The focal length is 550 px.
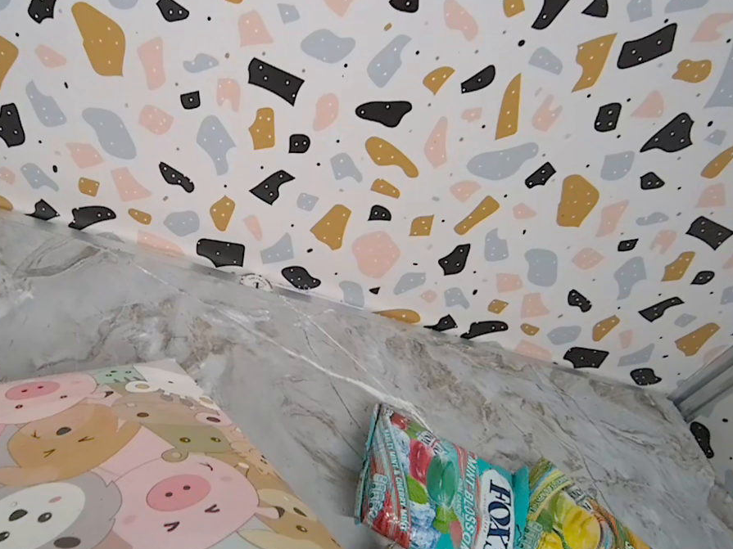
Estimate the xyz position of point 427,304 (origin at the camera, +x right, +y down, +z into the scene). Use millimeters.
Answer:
(66, 38, 721)

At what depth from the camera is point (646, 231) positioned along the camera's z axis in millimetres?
699

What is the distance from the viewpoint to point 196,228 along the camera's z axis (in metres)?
0.594

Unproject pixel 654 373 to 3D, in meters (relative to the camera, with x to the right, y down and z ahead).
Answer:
(0.369, 0.130, 0.858)

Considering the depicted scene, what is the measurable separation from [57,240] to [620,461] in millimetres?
660

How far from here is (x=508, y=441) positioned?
2.061ft

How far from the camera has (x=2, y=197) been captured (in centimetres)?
52.3

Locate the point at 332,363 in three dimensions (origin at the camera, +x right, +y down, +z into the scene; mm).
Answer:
(-41, 89, 582)

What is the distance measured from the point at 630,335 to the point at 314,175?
1.538 feet

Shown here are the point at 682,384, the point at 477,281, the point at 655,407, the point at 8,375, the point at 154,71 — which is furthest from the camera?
the point at 682,384

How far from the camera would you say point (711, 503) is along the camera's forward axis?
2.358 ft

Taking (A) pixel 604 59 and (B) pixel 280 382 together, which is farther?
(A) pixel 604 59

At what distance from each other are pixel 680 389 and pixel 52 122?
86.7cm

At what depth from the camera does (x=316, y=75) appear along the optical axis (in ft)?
1.712

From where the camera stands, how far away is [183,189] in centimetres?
56.4

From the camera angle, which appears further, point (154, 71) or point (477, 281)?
point (477, 281)

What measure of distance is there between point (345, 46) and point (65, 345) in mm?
351

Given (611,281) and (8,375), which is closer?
(8,375)

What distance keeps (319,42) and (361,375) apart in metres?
0.305

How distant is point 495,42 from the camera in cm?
53.9

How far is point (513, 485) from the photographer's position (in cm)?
54.4

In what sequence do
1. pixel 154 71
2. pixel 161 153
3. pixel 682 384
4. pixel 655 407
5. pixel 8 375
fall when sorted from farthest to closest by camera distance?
pixel 682 384
pixel 655 407
pixel 161 153
pixel 154 71
pixel 8 375

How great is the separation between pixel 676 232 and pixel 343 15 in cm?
43.8
